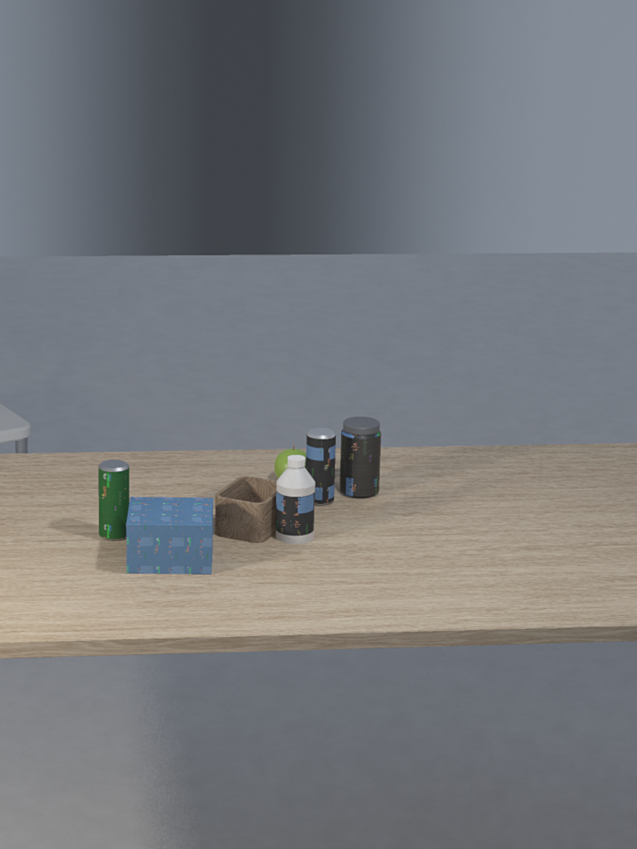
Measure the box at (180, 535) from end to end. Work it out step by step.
Real span ≈ 14.3 cm
Edge pixels: (126, 535), (212, 536)
Apparent span = √((212 − 126)² + (536 − 535)²) = 86 px
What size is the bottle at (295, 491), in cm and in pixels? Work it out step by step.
Real span ≈ 15.4 cm
Edge pixels: (294, 543), (296, 455)
Apparent span = √((296 − 294)² + (543 − 455)²) = 88 px
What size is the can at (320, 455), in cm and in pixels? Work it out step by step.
Real span ≈ 14.1 cm
Edge pixels: (320, 428), (320, 505)
Apparent span = 505 − 428 = 77 px
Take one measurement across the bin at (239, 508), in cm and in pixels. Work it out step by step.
Real span ≈ 10.4 cm
Edge pixels: (216, 508), (275, 509)
Apparent span = √((275 − 216)² + (509 − 508)²) = 59 px
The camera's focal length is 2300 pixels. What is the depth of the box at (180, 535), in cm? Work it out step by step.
Depth = focal length × real span ÷ apparent span = 2300 × 14.3 ÷ 86 = 382.4 cm
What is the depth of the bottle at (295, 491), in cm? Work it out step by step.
Depth = focal length × real span ÷ apparent span = 2300 × 15.4 ÷ 88 = 402.5 cm
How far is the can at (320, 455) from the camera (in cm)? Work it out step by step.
Depth = focal length × real span ÷ apparent span = 2300 × 14.1 ÷ 77 = 421.2 cm
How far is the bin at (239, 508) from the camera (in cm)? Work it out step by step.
Depth = focal length × real span ÷ apparent span = 2300 × 10.4 ÷ 59 = 405.4 cm
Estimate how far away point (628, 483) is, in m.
4.311
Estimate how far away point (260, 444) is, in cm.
653.2
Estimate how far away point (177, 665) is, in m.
5.110
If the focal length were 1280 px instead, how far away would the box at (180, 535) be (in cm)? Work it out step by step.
Depth = focal length × real span ÷ apparent span = 1280 × 14.3 ÷ 86 = 212.8 cm
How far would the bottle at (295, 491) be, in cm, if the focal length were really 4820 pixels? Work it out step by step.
Depth = focal length × real span ÷ apparent span = 4820 × 15.4 ÷ 88 = 843.5 cm
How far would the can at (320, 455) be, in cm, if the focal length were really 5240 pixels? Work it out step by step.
Depth = focal length × real span ÷ apparent span = 5240 × 14.1 ÷ 77 = 959.5 cm
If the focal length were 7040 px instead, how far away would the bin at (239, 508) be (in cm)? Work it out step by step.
Depth = focal length × real span ÷ apparent span = 7040 × 10.4 ÷ 59 = 1240.9 cm
